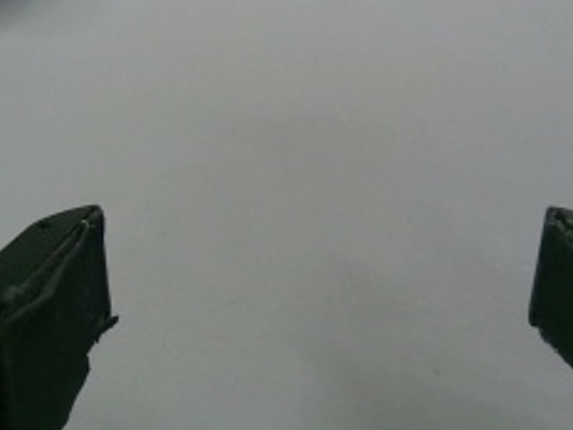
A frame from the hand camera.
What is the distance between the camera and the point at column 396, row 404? About 0.142 metres
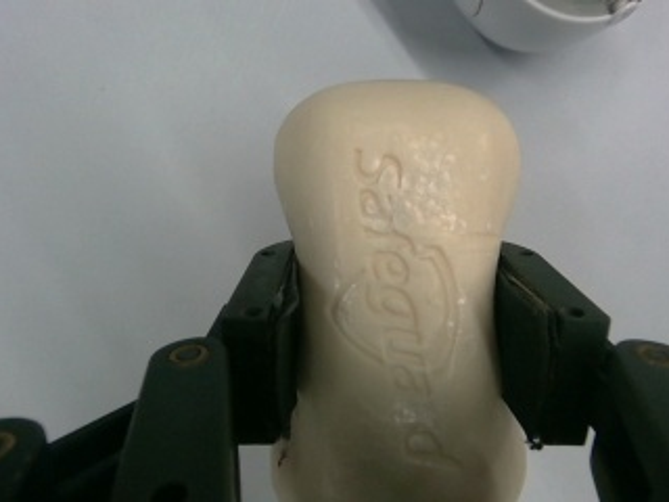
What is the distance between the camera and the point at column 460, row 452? About 0.075 metres
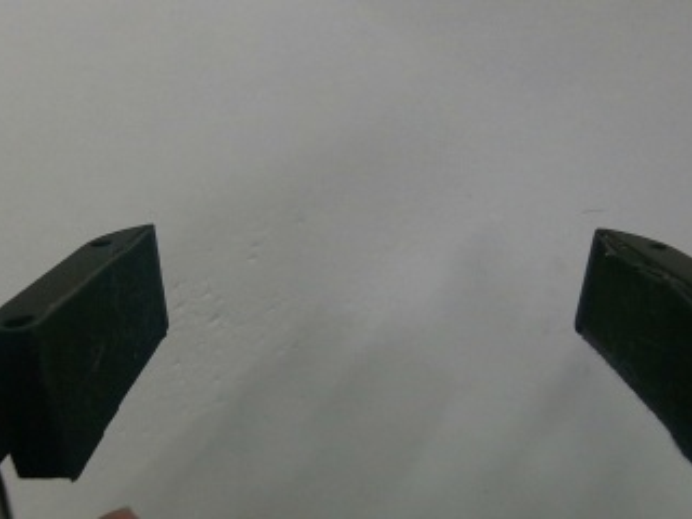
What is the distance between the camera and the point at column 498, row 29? About 0.194 metres
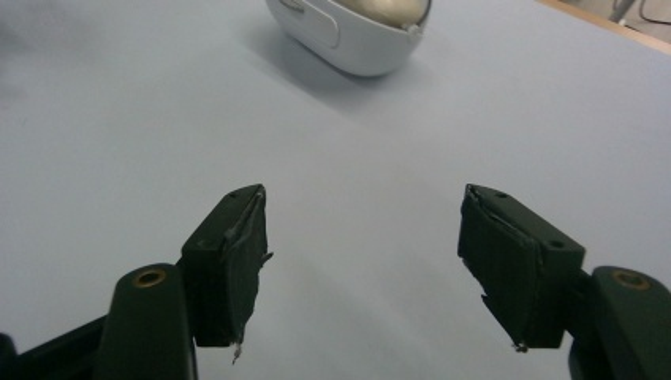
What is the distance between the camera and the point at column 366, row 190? About 0.209 metres
